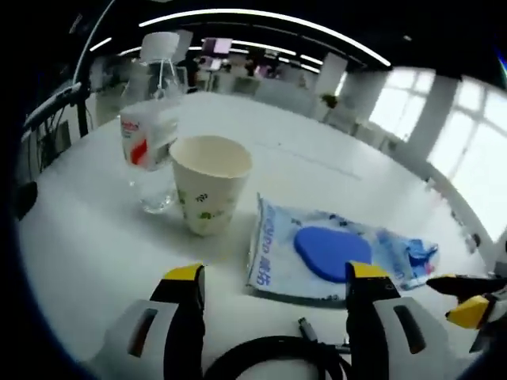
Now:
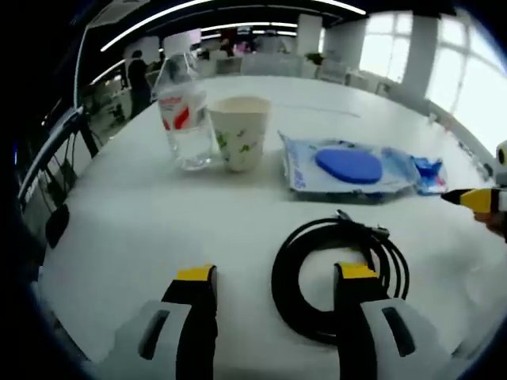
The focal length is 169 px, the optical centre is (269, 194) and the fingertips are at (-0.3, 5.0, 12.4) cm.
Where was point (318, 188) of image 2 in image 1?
[284, 287]
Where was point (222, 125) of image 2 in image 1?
[180, 180]
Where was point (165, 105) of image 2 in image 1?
[124, 129]
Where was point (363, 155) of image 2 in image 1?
[353, 239]
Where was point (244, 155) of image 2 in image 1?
[205, 221]
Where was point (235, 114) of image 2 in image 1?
[197, 173]
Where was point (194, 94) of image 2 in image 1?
[156, 124]
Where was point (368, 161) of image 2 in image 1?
[357, 250]
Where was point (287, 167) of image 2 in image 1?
[254, 252]
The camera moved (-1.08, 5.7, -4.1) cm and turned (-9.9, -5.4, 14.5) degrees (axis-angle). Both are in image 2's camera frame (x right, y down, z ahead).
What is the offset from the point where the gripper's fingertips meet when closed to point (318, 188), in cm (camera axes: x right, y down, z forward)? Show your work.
In image 1: (284, 287)
Lens distortion: too large to triangulate
Depth ~ 18.2 cm
Right of the camera = (x - centre x) * depth / focal length = (318 - 269) * 18.2 / 169 = 5.3 cm
Down from the camera = (y - centre y) * depth / focal length = (188 - 194) * 18.2 / 169 = -0.6 cm
Offset = (right, down, depth) - fingertips = (5.3, -0.6, 18.2) - (-0.3, 5.0, 12.4) = (5.6, -5.6, 5.8) cm
Between the fingers? no
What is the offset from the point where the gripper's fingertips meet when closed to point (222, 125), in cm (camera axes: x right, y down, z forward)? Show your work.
In image 1: (180, 180)
Lens distortion: too large to triangulate
Depth ~ 16.1 cm
Right of the camera ~ -4.9 cm
Down from the camera ~ -7.3 cm
Offset = (right, down, depth) - fingertips = (-4.9, -7.3, 16.1) - (-0.3, 5.0, 12.4) = (-4.6, -12.3, 3.7) cm
Between the fingers? no
